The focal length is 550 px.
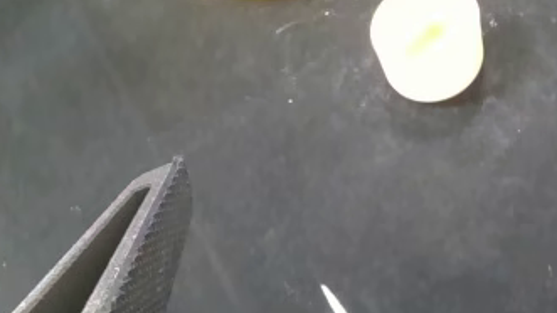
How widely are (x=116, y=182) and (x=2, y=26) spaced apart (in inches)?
8.34

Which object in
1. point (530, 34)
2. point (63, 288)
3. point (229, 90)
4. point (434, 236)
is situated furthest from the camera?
point (229, 90)

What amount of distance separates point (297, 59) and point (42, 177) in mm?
195

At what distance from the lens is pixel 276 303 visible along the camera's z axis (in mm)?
286

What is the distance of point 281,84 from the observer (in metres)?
0.347

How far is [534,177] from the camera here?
10.10 inches

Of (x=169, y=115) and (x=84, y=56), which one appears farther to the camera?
(x=84, y=56)

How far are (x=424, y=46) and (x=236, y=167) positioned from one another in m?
0.130

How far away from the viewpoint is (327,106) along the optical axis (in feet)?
1.070

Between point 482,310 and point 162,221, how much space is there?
177 millimetres

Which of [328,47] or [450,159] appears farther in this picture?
[328,47]

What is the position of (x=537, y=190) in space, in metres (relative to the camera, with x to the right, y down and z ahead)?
(0.127, 0.016, 0.253)

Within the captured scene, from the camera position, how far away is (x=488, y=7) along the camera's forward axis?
309mm

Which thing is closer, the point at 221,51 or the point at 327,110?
the point at 327,110

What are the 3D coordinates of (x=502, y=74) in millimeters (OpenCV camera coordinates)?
(121, -44, 287)

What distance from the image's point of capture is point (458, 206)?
0.267m

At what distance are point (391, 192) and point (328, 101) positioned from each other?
7.2 centimetres

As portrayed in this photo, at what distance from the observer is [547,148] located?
0.260 metres

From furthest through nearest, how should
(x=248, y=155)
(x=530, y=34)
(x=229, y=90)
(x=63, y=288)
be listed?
(x=229, y=90)
(x=248, y=155)
(x=530, y=34)
(x=63, y=288)

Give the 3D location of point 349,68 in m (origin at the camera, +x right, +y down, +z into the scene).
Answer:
(0.043, -0.052, 0.331)

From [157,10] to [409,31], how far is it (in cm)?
21.3

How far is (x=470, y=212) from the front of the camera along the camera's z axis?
26.3cm

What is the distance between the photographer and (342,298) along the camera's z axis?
0.891 feet
